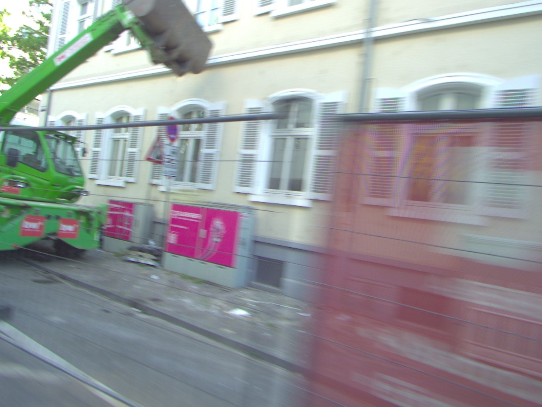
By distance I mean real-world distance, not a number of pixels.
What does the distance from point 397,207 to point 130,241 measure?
27.0ft

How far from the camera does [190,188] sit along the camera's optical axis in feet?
27.6

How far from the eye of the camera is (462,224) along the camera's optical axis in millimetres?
1217

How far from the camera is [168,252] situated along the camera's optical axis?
742 centimetres

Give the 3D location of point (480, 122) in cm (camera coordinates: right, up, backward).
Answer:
(72, 27, -119)

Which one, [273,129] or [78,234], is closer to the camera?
[273,129]

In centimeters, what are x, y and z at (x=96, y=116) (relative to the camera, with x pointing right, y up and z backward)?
(-551, 263, -1036)

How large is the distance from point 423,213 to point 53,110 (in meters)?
13.7

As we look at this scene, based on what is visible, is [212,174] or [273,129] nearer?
[273,129]

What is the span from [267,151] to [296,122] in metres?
5.70

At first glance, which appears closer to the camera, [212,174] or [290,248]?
[290,248]

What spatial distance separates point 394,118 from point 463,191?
1.44ft

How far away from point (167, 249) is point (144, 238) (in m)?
1.23

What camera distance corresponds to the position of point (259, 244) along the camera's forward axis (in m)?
6.97

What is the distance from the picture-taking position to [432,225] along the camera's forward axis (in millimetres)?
1414

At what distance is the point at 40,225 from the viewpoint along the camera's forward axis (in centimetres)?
625

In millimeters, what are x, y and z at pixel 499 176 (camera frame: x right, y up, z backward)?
(765, 85, -1158)

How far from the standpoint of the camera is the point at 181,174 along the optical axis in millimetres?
8676

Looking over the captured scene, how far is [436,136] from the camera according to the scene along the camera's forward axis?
1.26 m

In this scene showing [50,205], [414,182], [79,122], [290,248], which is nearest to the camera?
[414,182]

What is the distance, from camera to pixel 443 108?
1149 mm

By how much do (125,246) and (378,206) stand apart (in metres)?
8.34

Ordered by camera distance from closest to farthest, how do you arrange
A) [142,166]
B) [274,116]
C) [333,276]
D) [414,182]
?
[414,182]
[274,116]
[333,276]
[142,166]
